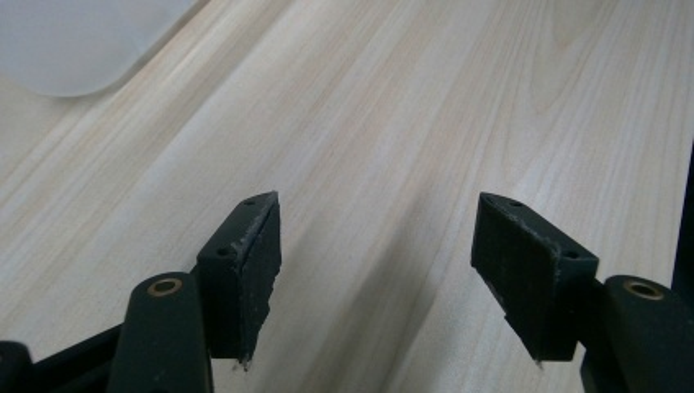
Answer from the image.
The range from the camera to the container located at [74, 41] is 135 mm.
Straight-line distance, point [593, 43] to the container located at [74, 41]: 228 mm.
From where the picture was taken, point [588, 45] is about 171 mm away.
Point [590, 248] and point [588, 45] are 102 mm apart.
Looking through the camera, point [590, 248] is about 136 mm away.
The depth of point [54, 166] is 124 mm.
